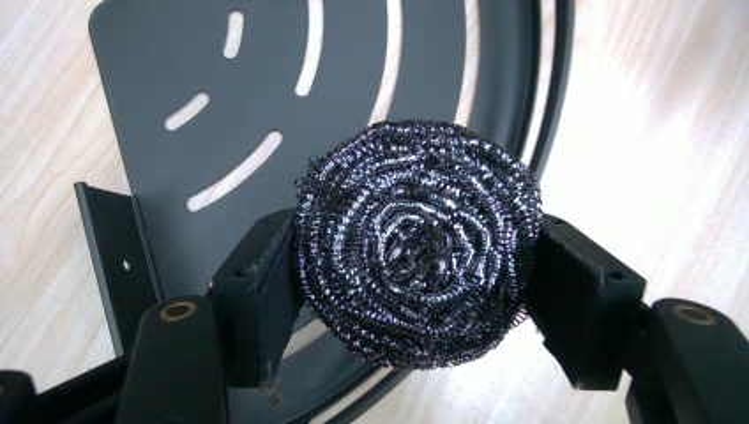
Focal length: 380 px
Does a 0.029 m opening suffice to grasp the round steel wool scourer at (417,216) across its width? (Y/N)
N
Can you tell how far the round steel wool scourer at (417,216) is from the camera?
2.8 in
